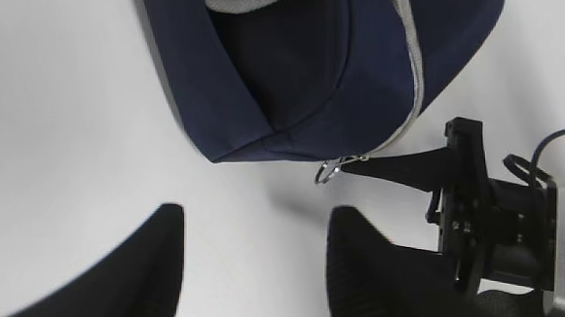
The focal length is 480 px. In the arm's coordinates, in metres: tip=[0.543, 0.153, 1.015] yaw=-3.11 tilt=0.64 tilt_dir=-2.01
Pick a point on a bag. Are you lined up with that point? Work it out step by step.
Bag: pixel (308, 33)
Going straight down, the gripper lands at: (146, 239)
Offset right in the picture ≈ 0.041 m
Offset up in the picture ≈ 0.090 m
Picture right, in the arm's axes = (cos(yaw), sin(yaw)) = (cos(-3.11), sin(-3.11)) = (-1.000, -0.032)
Picture up, in the arm's axes = (-sin(yaw), cos(yaw)) = (0.032, -1.000)
Move = offset right × picture right + offset up × picture up = 0.041 × (-1.000, -0.032) + 0.090 × (0.032, -1.000) = (-0.038, -0.091) m
Target = tip + move = (0.543, 0.153) + (-0.038, -0.091) = (0.505, 0.062) m
Length of the move = √((-0.038)² + (-0.091)²) = 0.099 m
Lined up (within 0.02 m)? 0.099 ≥ 0.02, so no
